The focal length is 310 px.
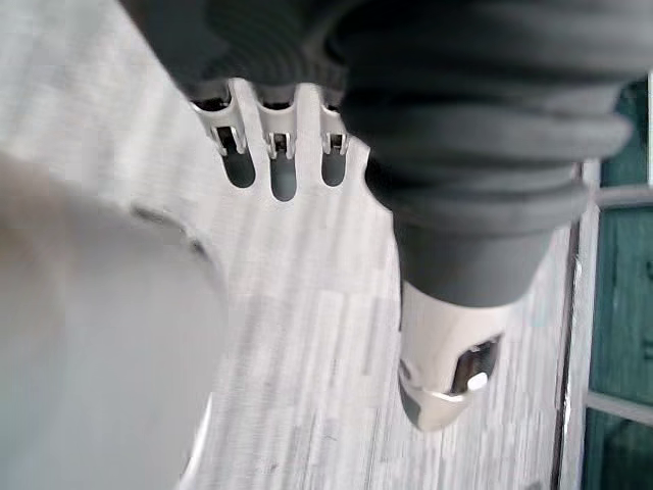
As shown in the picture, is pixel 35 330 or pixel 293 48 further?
pixel 35 330

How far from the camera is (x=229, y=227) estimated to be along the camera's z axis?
2.008 feet

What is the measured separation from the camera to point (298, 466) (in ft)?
2.422

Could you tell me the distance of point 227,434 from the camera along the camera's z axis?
62.8 cm

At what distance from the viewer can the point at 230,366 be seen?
2.056 feet

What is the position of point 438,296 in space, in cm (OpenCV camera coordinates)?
(2.4, 1.0, 7.2)

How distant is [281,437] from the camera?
708 mm

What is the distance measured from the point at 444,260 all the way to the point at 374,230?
80.1 centimetres

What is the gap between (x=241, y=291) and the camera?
2.088ft

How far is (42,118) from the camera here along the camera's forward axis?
43.7cm

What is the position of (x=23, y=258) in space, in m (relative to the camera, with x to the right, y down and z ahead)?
(-0.139, 0.002, 0.137)

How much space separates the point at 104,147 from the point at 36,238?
1.427 feet

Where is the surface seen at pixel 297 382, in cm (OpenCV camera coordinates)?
(-9.0, 30.4, 73.0)

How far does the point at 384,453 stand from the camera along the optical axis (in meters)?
0.909

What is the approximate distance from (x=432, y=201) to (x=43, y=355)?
0.179 meters

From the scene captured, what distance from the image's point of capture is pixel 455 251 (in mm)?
64

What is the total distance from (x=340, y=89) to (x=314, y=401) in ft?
2.615

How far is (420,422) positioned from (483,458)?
1487 millimetres

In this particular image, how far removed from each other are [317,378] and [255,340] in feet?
0.675

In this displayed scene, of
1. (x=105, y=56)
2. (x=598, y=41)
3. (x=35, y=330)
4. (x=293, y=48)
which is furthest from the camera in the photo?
(x=105, y=56)

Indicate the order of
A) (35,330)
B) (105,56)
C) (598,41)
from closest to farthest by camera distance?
(598,41)
(35,330)
(105,56)

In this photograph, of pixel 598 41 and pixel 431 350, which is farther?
pixel 431 350
